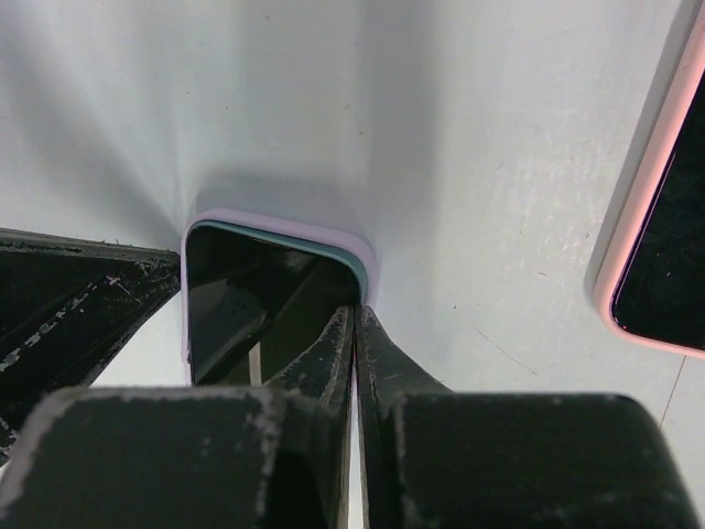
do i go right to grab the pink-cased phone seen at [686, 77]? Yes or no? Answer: Yes.
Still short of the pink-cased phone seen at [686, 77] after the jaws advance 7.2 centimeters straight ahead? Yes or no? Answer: No.
